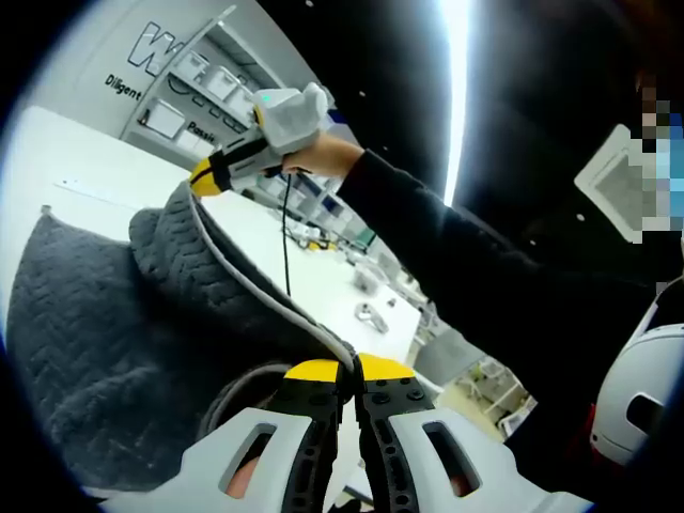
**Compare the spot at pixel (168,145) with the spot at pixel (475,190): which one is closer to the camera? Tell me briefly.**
The nearer one is the spot at pixel (168,145).

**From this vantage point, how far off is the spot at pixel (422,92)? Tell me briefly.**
I'd say 2.16 metres.

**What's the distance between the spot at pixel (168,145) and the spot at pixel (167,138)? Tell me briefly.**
Approximately 0.13 metres.

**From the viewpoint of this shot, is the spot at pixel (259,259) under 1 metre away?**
Yep

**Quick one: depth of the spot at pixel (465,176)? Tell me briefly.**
3.33 metres or so.

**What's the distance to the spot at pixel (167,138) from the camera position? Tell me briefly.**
The spot at pixel (167,138) sits about 1.45 metres away.

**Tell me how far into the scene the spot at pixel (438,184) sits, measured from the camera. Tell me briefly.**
Depth: 4.27 metres.

